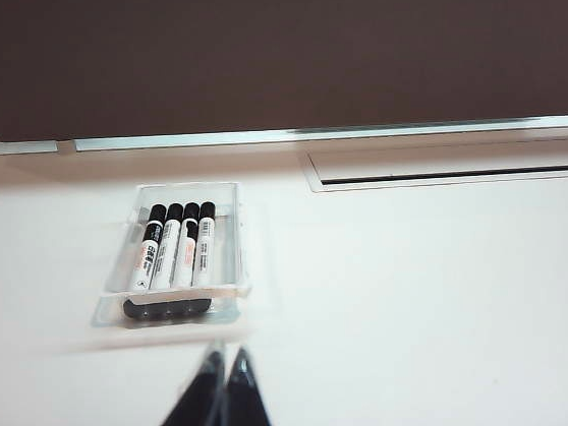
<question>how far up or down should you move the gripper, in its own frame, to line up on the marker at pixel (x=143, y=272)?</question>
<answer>down by 15.5 cm</answer>
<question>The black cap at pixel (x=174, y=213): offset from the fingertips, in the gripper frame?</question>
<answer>left by 8.6 cm, down by 15.7 cm, forward by 30.3 cm</answer>
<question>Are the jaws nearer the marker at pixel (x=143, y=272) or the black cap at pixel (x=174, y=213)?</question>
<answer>marker</answer>
